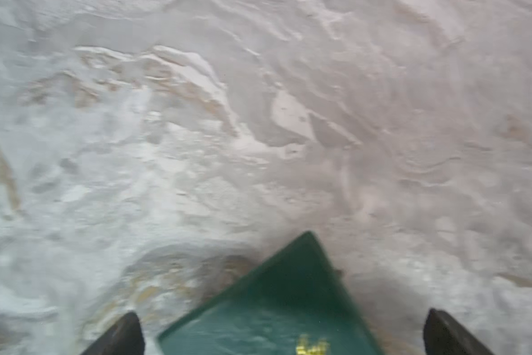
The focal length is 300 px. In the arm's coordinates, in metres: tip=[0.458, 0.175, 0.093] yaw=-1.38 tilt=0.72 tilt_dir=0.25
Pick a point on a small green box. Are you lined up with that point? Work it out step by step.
Small green box: at (288, 306)
Going straight down, the gripper lands at: (295, 301)
Gap right in the picture: about -0.003 m
Gap up in the picture: about -0.003 m
Picture right, in the arm's axes = (cos(yaw), sin(yaw)) = (cos(-1.38), sin(-1.38)) = (0.190, -0.982)
Picture up, in the arm's axes = (-sin(yaw), cos(yaw)) = (0.982, 0.190)
Move = gap right * picture right + gap up * picture up = -0.003 * (0.190, -0.982) + (-0.003) * (0.982, 0.190) = (-0.004, 0.002) m
Target = tip + move = (0.458, 0.175) + (-0.004, 0.002) = (0.454, 0.177) m
Length of the move = sqrt((-0.004)^2 + 0.002^2) = 0.004 m
Lined up (within 0.02 m)? 0.004 < 0.02, so yes
